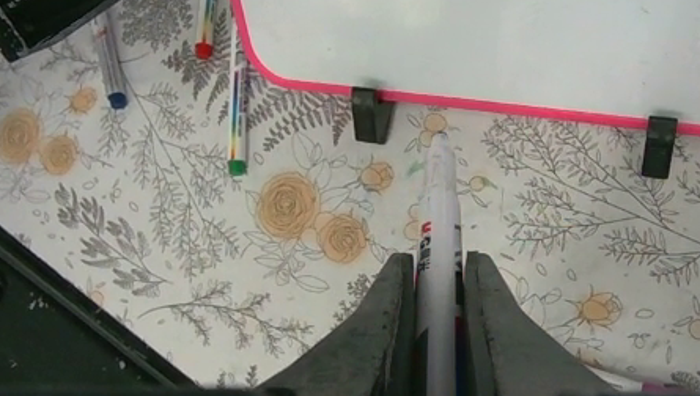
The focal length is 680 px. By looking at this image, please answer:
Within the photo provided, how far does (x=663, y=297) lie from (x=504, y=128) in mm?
120

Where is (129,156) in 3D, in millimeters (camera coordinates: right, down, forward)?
(-138, -27, 455)

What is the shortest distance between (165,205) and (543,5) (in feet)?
0.851

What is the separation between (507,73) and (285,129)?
14.6cm

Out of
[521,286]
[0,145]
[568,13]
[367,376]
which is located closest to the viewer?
[367,376]

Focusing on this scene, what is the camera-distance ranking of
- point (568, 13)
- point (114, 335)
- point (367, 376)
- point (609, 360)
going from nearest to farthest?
1. point (367, 376)
2. point (568, 13)
3. point (609, 360)
4. point (114, 335)

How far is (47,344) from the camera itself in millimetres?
450

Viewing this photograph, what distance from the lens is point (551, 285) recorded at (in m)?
0.336

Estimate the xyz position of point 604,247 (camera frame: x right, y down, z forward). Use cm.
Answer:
(12.8, 2.5, 32.9)

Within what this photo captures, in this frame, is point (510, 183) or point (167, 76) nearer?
point (510, 183)

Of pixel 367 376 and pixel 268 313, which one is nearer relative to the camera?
pixel 367 376

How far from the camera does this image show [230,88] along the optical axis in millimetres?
422

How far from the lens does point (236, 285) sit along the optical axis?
407mm

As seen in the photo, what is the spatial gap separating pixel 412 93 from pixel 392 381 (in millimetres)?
286

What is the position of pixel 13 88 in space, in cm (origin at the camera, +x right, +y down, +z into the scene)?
(-23.2, -7.7, 50.7)

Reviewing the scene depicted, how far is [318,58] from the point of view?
0.372 meters

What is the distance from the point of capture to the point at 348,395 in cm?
7.7

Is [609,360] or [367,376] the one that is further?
[609,360]

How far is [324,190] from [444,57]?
10.8cm

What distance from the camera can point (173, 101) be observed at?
450mm

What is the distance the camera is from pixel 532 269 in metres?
0.341

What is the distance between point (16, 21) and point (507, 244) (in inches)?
9.78

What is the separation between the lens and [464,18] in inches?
12.58
